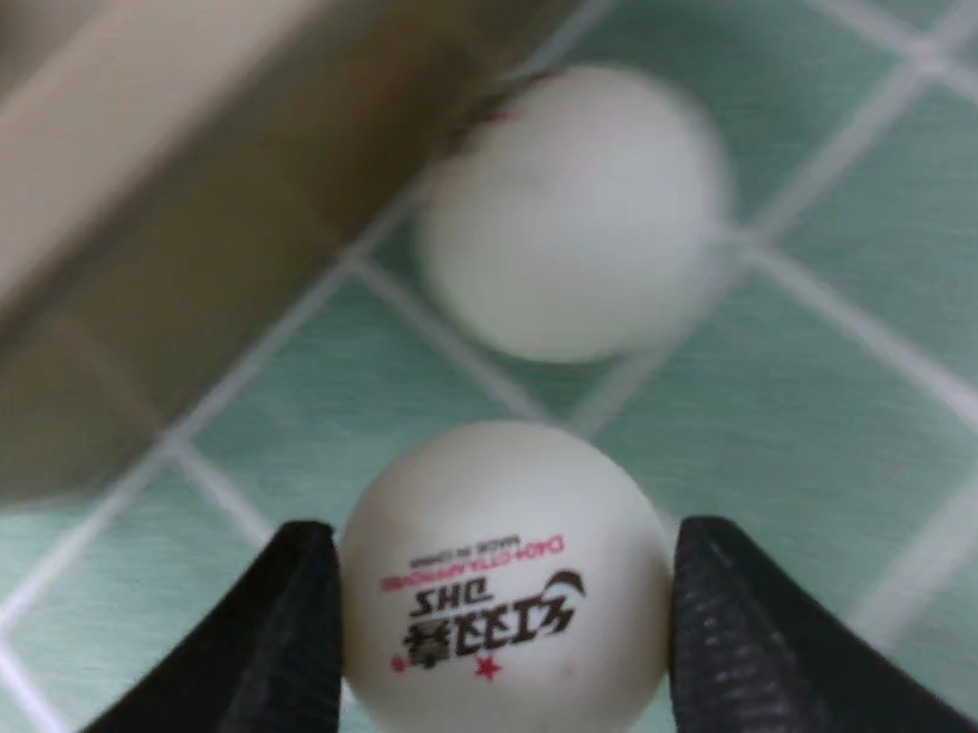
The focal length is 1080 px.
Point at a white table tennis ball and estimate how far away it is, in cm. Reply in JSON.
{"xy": [506, 555], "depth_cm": 10.3}
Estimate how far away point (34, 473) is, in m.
0.154
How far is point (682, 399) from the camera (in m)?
0.169
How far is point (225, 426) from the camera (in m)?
0.181
